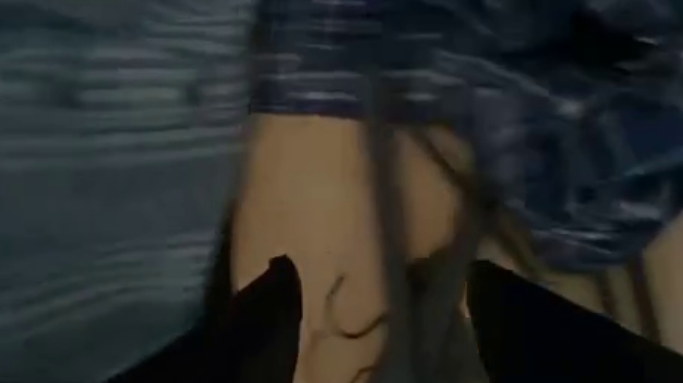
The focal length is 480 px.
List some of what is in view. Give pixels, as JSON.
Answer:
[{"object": "thin hanger bar", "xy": [416, 327]}]

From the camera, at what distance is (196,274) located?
0.42 meters

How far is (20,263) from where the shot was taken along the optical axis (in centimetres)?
29.7

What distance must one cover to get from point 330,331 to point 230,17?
0.968ft

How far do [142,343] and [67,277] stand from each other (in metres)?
0.07

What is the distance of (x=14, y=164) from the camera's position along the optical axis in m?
0.32

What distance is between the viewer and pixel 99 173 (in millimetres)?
366

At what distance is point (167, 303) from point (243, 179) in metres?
0.14

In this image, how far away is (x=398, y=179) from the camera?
391mm

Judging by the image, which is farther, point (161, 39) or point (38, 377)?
point (161, 39)

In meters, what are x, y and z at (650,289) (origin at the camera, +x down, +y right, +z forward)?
(0.062, 0.196, 0.304)

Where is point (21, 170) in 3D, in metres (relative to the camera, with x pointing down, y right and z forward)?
(-0.014, -0.214, 0.319)

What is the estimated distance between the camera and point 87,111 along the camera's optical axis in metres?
0.37

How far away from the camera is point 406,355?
0.37m

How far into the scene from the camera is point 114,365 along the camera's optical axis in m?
0.31

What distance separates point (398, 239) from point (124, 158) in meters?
0.23

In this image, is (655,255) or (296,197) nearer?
(655,255)
